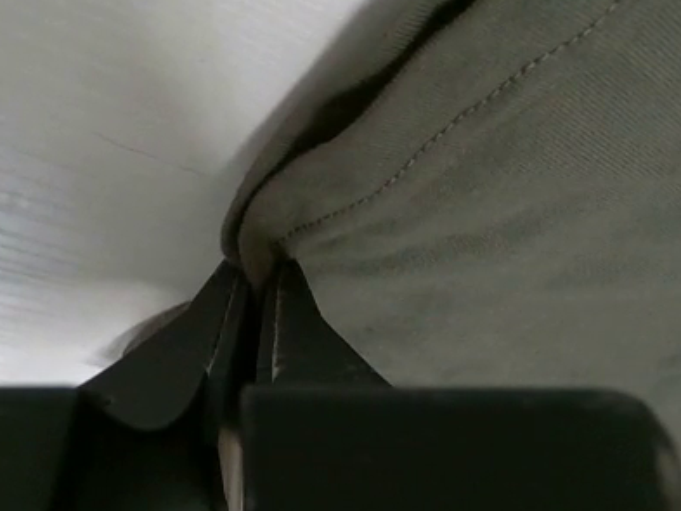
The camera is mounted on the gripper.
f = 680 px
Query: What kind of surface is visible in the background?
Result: It is a pale, whitish surface with a slight sheen.
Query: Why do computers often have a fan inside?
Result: A fan moves air through the computer to keep its parts from overheating.
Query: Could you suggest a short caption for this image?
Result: Gripper pinching a fabric edge
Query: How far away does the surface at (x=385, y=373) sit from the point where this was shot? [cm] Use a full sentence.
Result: From the viewpoint of this photo, the surface at (x=385, y=373) is 18.2 cm away.
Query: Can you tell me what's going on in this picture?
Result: A dark gripper is pinching the folded edge of a grey-green piece of fabric above a pale surface.
